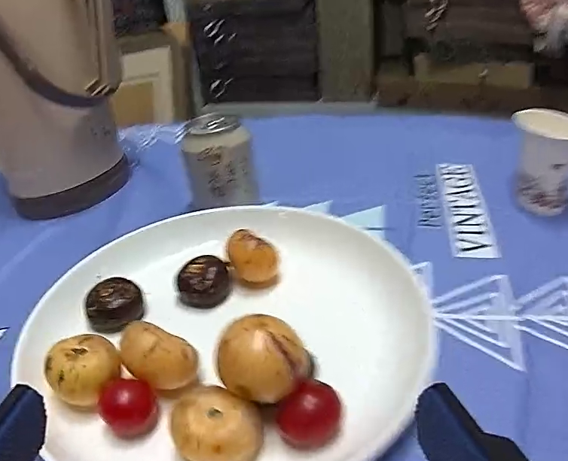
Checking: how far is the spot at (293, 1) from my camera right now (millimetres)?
1246 mm.
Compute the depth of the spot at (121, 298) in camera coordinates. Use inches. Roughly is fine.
12 in.
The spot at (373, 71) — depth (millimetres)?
1352 mm.
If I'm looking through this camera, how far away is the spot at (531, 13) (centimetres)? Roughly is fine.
104 cm.
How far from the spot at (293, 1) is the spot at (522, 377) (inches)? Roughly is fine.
50 in.
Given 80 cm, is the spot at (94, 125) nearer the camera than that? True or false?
True.
